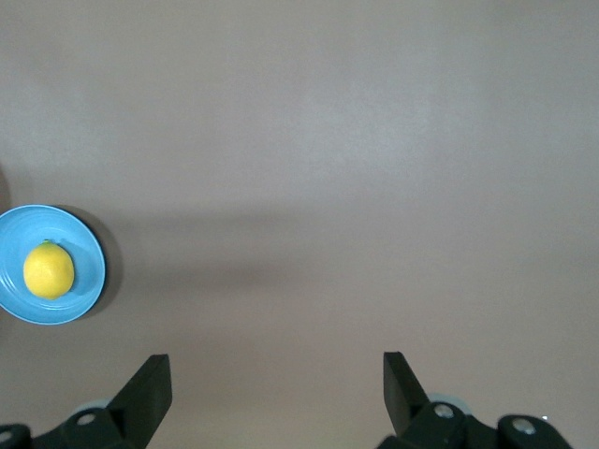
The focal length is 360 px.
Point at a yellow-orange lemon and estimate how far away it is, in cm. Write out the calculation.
Location: (48, 269)
Edges: (30, 253), (68, 291)
Apparent size = √((68 − 30)² + (291 − 253)²) = 54 px
True size ≈ 7.8 cm
Depth = focal length × true size / apparent size = 360 × 7.8 / 54 = 52.0 cm
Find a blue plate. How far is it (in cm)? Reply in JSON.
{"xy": [86, 245], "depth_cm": 57.8}
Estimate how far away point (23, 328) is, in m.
0.615
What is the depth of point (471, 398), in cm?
62.9
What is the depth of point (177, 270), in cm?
59.9
